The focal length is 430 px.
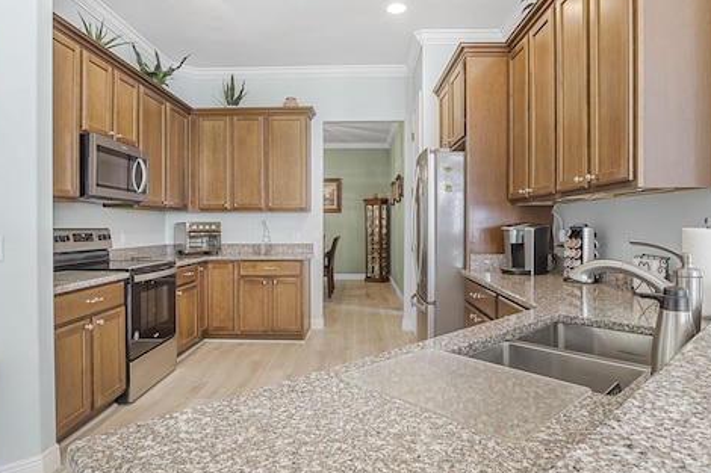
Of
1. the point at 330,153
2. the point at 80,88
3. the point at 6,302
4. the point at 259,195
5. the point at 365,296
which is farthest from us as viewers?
the point at 330,153

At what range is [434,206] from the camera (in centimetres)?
301

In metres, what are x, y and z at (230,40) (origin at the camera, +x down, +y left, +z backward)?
(-1.92, 1.22, -4.14)

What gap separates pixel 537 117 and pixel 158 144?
10.5ft

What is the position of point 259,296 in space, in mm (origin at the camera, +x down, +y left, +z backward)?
(608, 980, -4381)

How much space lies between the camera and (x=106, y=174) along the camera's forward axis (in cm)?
290

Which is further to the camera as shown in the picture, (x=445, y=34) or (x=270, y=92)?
(x=270, y=92)

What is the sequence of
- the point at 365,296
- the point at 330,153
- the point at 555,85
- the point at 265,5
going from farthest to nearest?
the point at 330,153
the point at 365,296
the point at 265,5
the point at 555,85

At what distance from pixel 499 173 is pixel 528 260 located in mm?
665

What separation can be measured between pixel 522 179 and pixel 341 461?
2.50 meters

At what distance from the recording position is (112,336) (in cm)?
267

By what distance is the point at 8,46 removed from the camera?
1.85m

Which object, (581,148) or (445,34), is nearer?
(581,148)

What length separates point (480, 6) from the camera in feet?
11.8

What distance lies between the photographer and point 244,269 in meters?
4.37

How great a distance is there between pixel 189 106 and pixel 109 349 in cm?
281

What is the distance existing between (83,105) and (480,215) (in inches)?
108

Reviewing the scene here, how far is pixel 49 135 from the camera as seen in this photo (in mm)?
2026

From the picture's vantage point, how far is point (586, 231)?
95.5 inches

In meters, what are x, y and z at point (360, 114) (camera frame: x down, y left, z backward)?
(-1.42, -0.05, -4.98)

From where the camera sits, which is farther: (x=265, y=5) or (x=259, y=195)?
(x=259, y=195)

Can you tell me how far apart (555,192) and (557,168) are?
131 mm

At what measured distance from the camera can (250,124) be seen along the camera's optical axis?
4580 millimetres
